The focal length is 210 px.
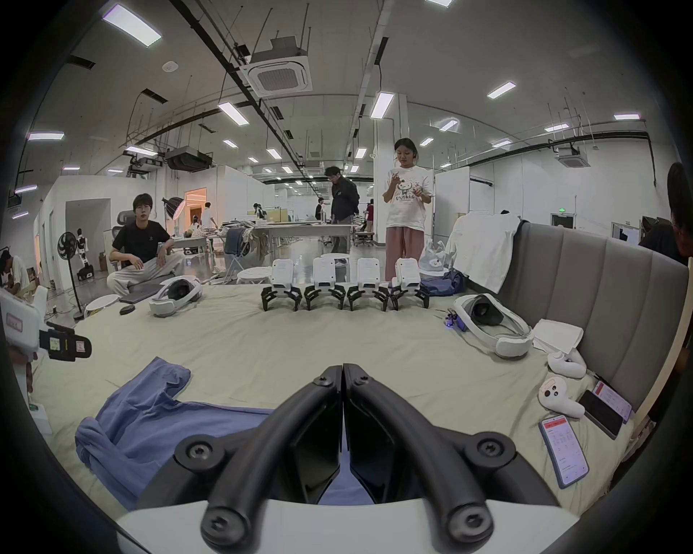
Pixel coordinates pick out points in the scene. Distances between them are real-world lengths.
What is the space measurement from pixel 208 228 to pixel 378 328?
2.71 metres

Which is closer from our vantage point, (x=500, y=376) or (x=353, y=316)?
(x=500, y=376)

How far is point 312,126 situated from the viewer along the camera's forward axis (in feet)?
19.78

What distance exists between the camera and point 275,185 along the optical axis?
746.2cm

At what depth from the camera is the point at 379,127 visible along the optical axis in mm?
5136

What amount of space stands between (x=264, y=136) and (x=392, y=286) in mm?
7810

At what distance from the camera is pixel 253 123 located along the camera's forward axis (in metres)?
5.08

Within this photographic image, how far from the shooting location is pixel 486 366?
394 millimetres

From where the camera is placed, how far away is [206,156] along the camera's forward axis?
5.27 metres

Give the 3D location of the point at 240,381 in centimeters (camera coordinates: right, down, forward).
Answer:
(-23.1, 22.6, 37.0)

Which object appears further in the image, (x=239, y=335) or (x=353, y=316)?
(x=353, y=316)

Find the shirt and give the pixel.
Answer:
[151, 424]

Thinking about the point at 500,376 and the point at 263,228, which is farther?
the point at 263,228

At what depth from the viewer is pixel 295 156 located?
7271mm

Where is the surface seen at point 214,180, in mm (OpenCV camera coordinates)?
(-4633, -3403, 5681)

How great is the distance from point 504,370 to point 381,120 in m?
6.91

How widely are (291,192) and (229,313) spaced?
799.4 cm

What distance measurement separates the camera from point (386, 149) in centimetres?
536.5
